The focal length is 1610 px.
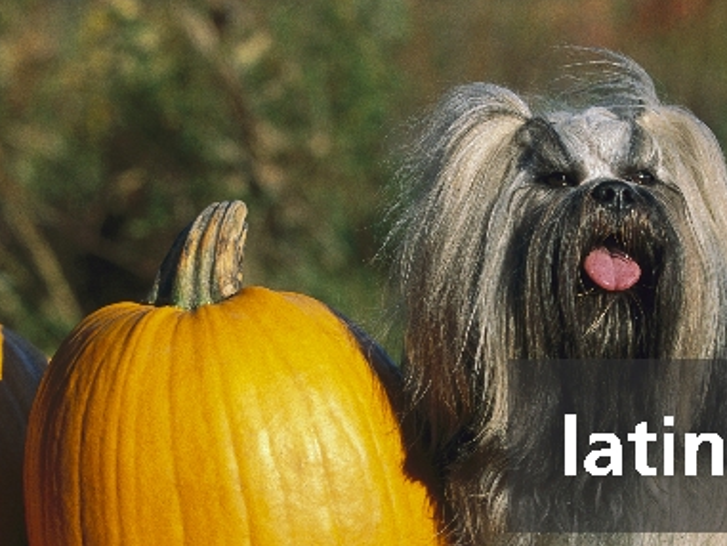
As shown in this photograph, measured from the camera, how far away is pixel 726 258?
110 inches

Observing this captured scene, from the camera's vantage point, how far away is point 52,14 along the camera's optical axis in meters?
6.94

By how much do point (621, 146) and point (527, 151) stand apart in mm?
164

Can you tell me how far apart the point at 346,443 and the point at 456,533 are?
0.31m

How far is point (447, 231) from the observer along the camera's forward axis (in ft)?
9.23

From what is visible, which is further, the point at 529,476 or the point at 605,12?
the point at 605,12

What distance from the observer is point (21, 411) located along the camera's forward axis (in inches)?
134

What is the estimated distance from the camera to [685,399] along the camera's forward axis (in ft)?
9.16

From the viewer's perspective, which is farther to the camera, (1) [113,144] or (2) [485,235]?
(1) [113,144]

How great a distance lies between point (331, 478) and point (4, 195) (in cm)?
324

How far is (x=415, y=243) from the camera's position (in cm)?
288

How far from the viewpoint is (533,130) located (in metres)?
2.82

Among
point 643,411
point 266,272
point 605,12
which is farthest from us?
point 605,12

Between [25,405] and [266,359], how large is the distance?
29.4 inches

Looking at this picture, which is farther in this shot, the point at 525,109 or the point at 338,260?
the point at 338,260

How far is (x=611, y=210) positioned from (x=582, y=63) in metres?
0.66

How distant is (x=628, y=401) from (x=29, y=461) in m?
1.13

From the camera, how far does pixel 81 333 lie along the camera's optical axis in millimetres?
3101

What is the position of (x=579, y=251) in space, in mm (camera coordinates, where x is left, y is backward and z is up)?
(-358, -2662, 36)

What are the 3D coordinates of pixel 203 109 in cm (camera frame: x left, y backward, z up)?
(60, -603, 61)

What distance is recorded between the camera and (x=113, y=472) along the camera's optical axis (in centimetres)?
287

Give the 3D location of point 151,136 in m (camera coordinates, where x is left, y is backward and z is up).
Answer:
(0.81, -6.23, 0.53)

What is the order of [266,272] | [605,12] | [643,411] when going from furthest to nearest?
[605,12]
[266,272]
[643,411]
